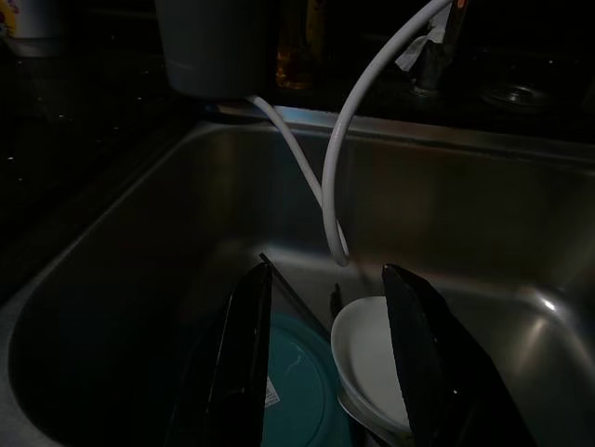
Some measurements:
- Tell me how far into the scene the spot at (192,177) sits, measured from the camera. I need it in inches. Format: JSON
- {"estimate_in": 16.2}
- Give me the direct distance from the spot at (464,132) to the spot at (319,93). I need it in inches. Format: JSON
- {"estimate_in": 6.8}
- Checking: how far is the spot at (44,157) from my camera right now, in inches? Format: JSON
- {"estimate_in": 11.2}
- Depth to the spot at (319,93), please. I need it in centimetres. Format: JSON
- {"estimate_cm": 45.1}
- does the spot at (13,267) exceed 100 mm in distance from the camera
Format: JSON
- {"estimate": true}
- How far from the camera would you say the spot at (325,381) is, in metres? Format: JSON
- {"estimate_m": 0.384}
